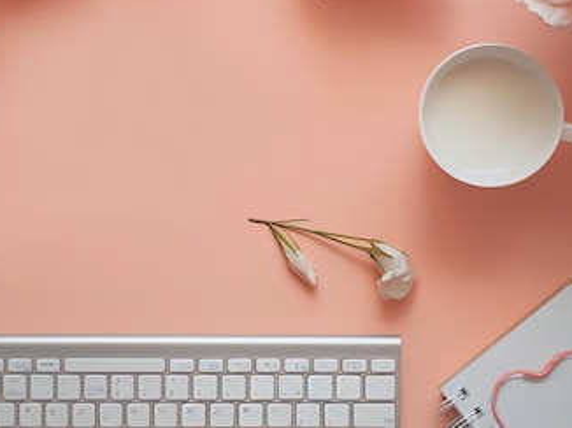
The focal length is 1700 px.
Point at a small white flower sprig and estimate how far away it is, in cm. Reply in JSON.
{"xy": [371, 246], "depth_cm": 102.2}
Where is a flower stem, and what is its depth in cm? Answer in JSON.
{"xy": [321, 234], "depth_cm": 102.6}
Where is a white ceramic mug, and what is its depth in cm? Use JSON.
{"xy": [495, 116], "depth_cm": 100.8}
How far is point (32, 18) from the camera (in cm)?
104.1
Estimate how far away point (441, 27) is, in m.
1.037
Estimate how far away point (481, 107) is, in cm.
100.9
